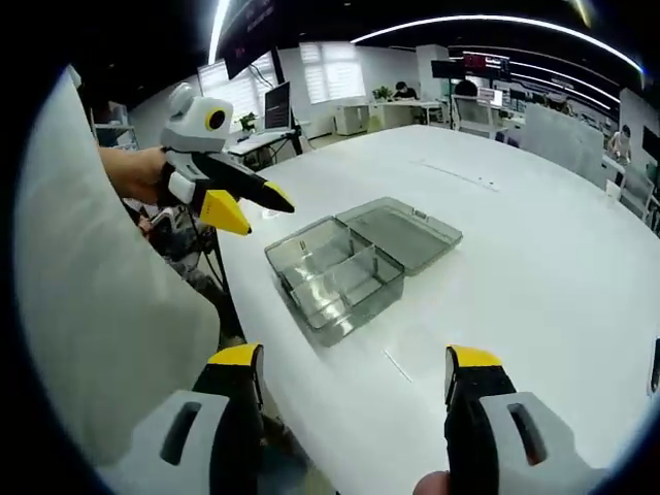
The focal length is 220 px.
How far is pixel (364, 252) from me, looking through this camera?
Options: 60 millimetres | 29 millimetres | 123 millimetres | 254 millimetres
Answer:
254 millimetres
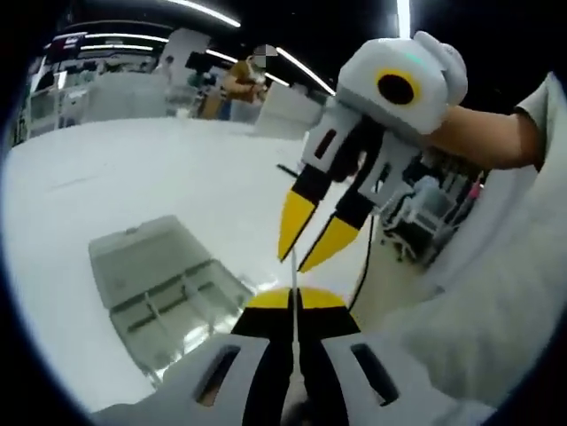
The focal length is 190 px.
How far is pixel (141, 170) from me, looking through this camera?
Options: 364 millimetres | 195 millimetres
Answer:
364 millimetres
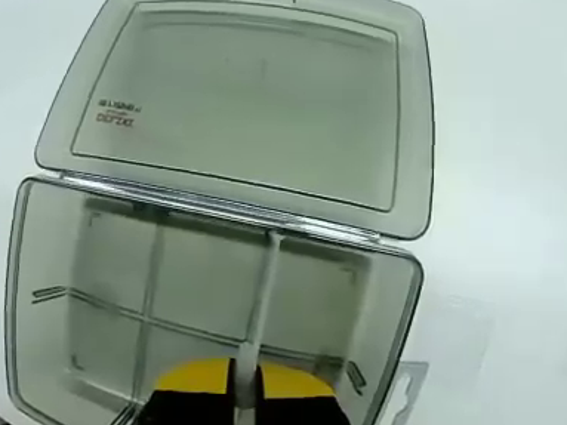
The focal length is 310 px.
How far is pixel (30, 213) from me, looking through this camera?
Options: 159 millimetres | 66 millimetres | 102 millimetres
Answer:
102 millimetres
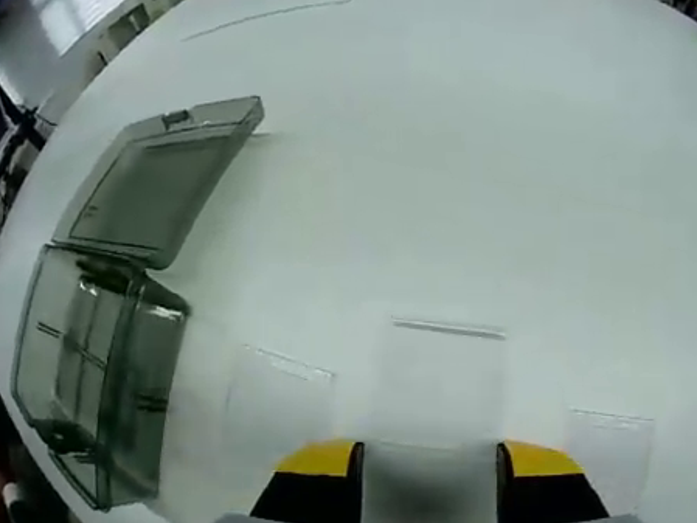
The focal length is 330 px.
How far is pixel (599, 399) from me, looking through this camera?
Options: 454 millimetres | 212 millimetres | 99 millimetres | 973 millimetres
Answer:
99 millimetres
